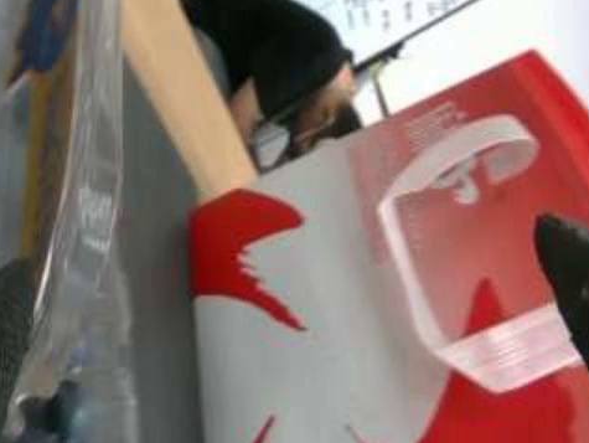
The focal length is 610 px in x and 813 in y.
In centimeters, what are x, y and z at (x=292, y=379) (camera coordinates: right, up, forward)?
(-0.2, -7.4, 38.4)

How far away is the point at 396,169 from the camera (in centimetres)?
44.0

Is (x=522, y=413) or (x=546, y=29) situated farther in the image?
(x=546, y=29)

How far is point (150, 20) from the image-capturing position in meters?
0.556

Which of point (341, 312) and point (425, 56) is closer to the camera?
point (341, 312)

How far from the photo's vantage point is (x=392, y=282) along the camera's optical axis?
392mm

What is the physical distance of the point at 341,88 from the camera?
187.2 cm

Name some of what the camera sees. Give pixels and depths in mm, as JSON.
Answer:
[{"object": "lid", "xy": [77, 62], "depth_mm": 142}]

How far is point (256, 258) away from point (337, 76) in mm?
1482

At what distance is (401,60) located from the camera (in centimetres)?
314.8

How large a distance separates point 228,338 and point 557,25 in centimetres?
319.3

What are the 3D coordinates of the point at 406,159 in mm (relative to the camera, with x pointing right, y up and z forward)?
(78, 34, 439)

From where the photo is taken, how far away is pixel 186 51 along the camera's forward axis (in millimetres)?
671

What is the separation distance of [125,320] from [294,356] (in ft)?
0.378

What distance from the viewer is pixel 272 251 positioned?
44.3cm

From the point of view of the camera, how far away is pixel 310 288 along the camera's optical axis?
0.413 m

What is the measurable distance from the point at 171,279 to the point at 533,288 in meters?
0.226
